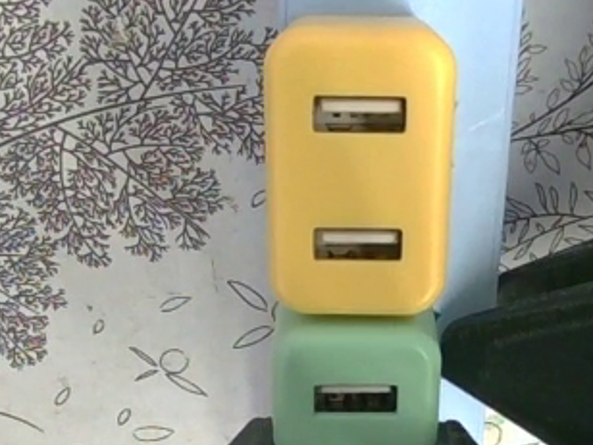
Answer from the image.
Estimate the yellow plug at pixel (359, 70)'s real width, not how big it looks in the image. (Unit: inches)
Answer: 1.0 inches.
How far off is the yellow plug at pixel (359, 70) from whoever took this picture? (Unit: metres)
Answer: 0.108 metres.
